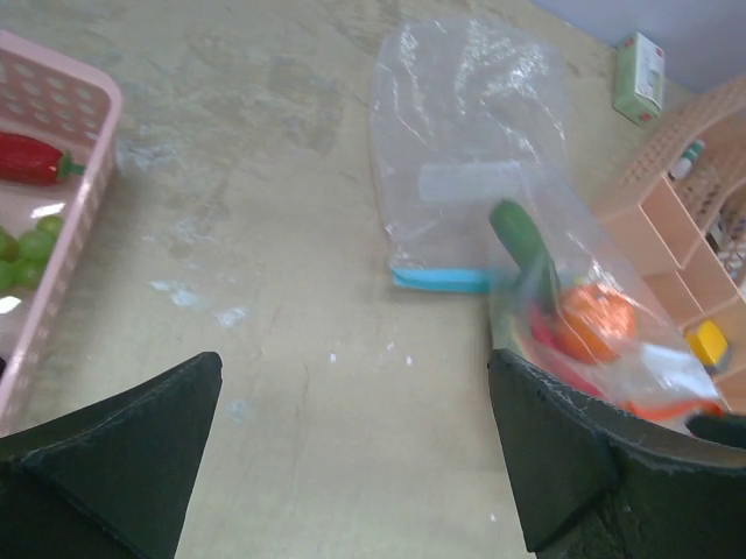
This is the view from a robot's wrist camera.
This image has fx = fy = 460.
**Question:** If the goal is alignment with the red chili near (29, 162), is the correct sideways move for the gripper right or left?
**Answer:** left

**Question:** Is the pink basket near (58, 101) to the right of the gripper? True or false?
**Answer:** false

